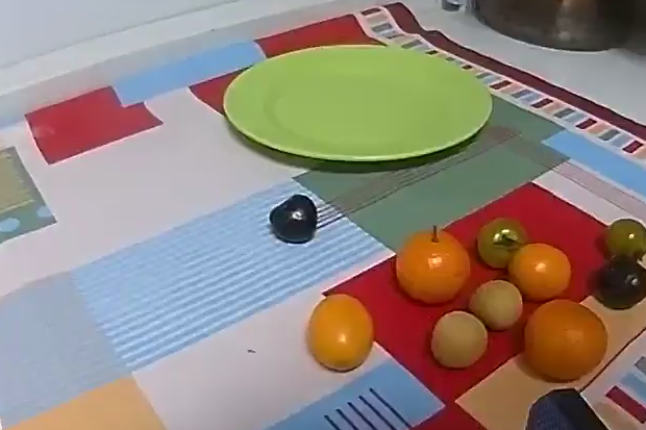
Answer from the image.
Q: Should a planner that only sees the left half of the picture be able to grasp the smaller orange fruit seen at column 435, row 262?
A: no
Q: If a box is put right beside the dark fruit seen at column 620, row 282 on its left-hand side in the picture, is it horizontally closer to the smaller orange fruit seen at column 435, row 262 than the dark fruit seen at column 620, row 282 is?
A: yes
